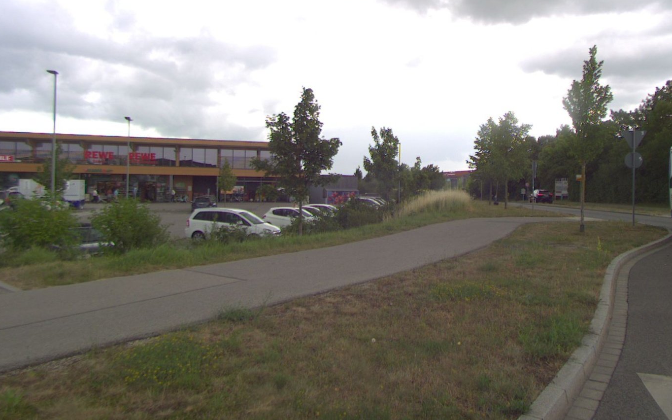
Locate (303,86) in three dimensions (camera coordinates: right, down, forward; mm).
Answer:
(-1235, -4597, 18816)

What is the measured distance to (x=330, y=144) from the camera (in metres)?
18.6

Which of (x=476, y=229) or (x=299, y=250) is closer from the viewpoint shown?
(x=299, y=250)

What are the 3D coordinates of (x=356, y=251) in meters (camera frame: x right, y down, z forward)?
(0.43, 0.81, 10.14)

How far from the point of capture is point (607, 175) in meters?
50.7

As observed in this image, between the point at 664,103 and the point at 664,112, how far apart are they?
959mm

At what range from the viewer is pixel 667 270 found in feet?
26.0

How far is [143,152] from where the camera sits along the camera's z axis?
2358 inches

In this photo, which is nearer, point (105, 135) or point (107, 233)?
point (107, 233)

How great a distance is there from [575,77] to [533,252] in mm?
6908

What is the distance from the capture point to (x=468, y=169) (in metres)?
37.2

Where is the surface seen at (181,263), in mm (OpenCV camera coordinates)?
(-2603, 859, 8631)

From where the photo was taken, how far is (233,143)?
6800cm

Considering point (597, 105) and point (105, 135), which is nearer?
point (597, 105)

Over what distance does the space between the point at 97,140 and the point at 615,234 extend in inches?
2624

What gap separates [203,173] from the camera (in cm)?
6151

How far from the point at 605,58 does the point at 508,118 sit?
56.9ft

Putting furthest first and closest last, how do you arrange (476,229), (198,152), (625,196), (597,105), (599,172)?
(198,152)
(599,172)
(625,196)
(476,229)
(597,105)

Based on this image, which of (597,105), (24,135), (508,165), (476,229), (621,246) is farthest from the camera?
(24,135)

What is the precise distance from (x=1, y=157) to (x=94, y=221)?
2195 inches

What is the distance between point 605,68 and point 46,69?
2714 cm

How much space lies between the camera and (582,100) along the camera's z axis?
13064mm

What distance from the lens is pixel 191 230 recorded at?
74.7 ft
